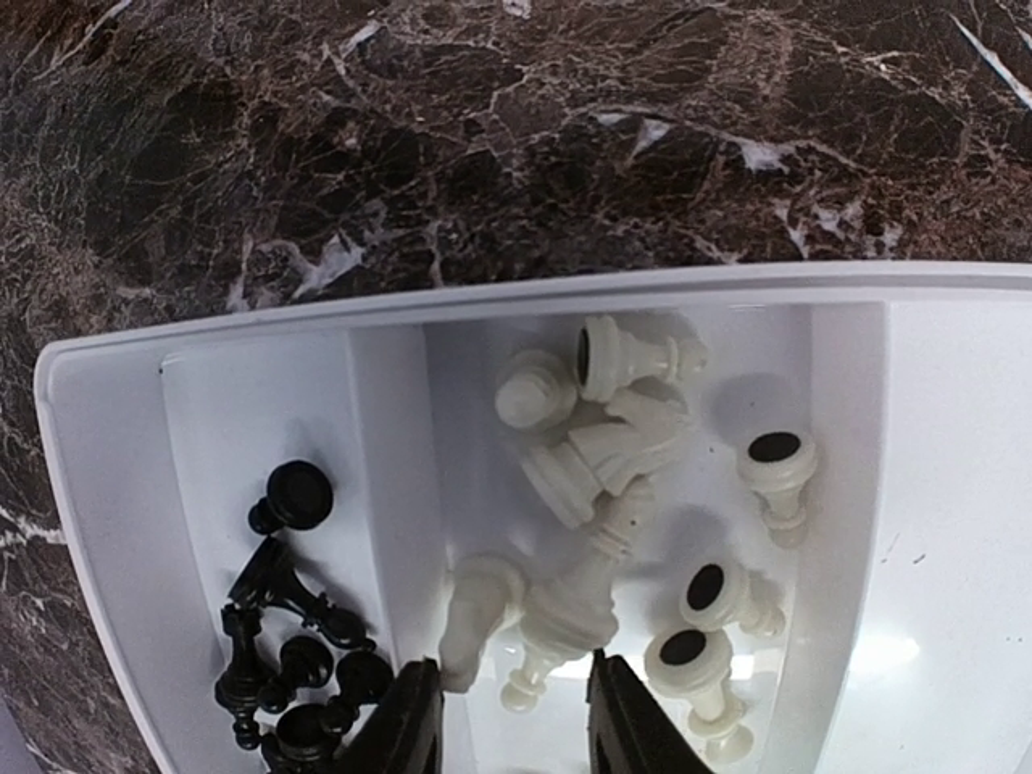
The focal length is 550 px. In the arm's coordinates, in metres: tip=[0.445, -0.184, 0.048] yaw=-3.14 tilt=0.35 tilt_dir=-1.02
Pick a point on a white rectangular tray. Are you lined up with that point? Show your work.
White rectangular tray: at (897, 669)
Where the gripper would land: (524, 651)
Gap right in the picture: about 0.093 m
Gap up in the picture: about -0.018 m
Picture right, in the arm's axes = (cos(yaw), sin(yaw)) = (cos(-3.14), sin(-3.14)) = (-1.000, -0.002)
Picture up, in the arm's axes = (-sin(yaw), cos(yaw)) = (0.002, -1.000)
Move = gap right * picture right + gap up * picture up = 0.093 * (-1.000, -0.002) + (-0.018) * (0.002, -1.000) = (-0.093, 0.018) m
Goal = tip + move = (0.445, -0.184) + (-0.093, 0.018) = (0.352, -0.166) m
Length of the move = sqrt((-0.093)^2 + 0.018^2) = 0.095 m
Lined up (within 0.02 m)? 0.095 >= 0.02, so no
